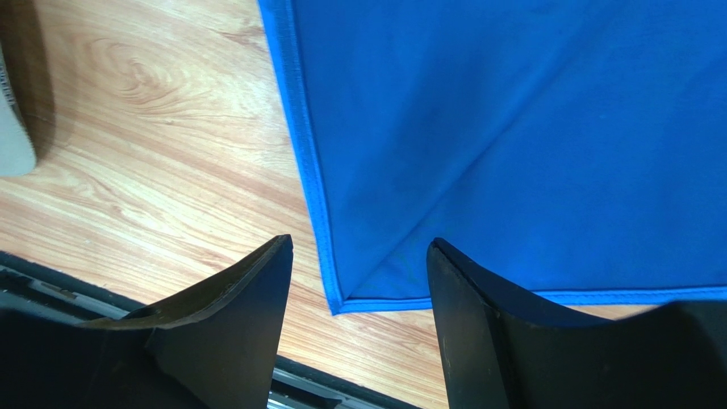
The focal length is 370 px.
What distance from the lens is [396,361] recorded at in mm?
252

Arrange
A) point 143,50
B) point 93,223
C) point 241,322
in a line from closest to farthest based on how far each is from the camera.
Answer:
1. point 241,322
2. point 143,50
3. point 93,223

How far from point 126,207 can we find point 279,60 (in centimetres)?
14.2

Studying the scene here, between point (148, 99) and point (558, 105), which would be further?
point (148, 99)

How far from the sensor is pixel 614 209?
0.183 meters

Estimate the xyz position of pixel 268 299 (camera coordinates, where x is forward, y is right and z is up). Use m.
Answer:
(0.114, -0.028, -0.030)

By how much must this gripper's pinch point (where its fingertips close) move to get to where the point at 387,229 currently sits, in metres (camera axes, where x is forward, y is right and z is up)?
(0.058, 0.017, 0.003)

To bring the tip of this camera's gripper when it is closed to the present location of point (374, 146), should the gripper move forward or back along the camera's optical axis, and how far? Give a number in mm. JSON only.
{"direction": "forward", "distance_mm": 38}

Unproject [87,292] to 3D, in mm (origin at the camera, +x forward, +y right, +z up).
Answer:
(273, -205, -67)

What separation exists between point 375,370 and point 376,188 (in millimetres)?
140

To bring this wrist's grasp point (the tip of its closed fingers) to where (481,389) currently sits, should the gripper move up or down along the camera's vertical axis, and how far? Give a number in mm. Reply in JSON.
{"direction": "down", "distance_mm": 24}

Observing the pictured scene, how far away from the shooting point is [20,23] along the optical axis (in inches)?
7.51

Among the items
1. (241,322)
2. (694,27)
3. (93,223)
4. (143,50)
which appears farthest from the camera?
(93,223)

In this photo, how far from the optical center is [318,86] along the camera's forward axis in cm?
17.9

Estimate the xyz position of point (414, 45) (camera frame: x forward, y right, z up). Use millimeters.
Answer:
(165, 25, 71)

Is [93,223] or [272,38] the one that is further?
[93,223]

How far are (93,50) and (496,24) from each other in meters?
0.202

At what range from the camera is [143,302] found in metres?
0.267

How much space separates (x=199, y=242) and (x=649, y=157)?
9.89 inches

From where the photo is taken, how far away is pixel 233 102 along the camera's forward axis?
19.1 cm

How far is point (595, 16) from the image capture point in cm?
15.0

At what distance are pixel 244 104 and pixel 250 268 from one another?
0.368ft

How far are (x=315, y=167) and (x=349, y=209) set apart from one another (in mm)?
30

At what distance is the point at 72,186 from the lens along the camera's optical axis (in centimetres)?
23.2

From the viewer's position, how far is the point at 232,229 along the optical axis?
226 millimetres

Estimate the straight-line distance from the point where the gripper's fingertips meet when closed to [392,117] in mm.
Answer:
69

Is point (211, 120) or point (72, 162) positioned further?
point (72, 162)
